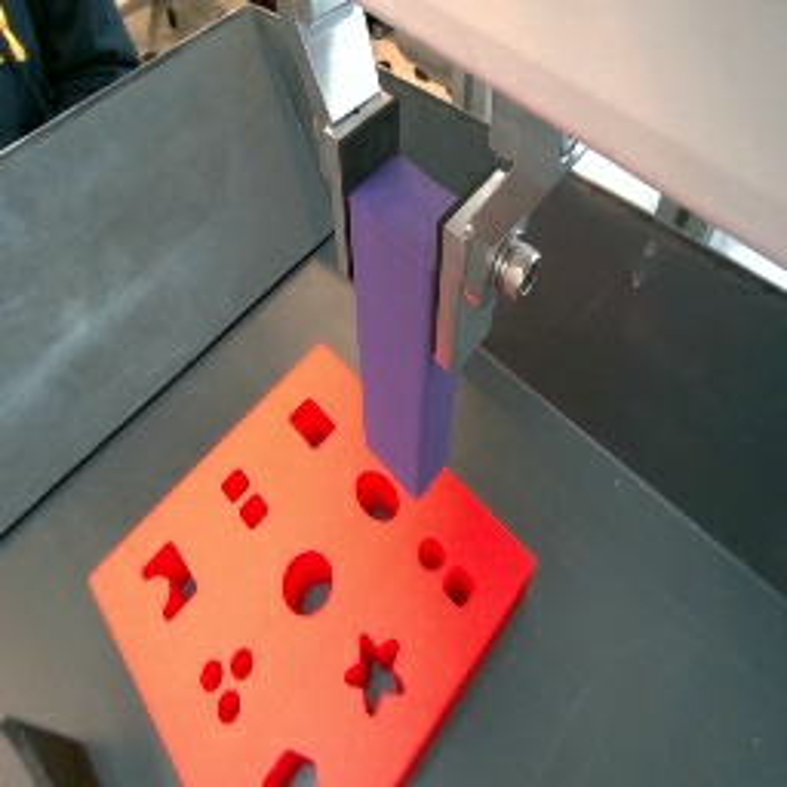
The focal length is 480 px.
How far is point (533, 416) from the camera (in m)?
0.431
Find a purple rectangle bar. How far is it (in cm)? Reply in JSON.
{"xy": [395, 213], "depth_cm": 12.9}
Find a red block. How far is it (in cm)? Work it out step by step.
Pixel: (287, 604)
Edge pixels: (177, 486), (429, 738)
Size in the image = √((429 − 177)² + (738 − 486)²) = 356 px
Real size ≈ 22.9 cm
Depth = focal length × real size / size in the image = 480 × 22.9 / 356 = 30.9 cm
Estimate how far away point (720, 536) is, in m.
0.362
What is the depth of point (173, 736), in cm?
29.0
